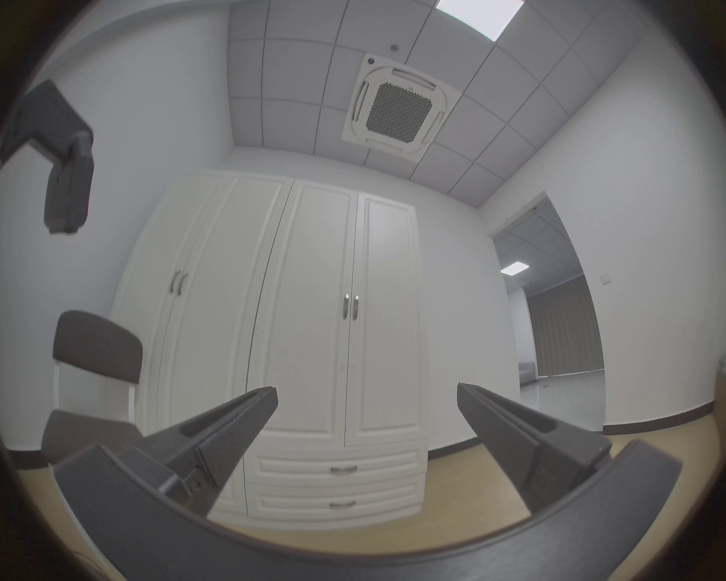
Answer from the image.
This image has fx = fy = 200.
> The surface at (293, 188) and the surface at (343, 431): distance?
Just about 1.253 metres.
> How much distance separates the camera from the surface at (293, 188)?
1.023 metres or so.
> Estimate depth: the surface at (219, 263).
It's roughly 0.761 metres from the lens.
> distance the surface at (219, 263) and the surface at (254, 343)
Approximately 0.400 metres.
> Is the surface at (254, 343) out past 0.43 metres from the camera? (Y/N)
Y
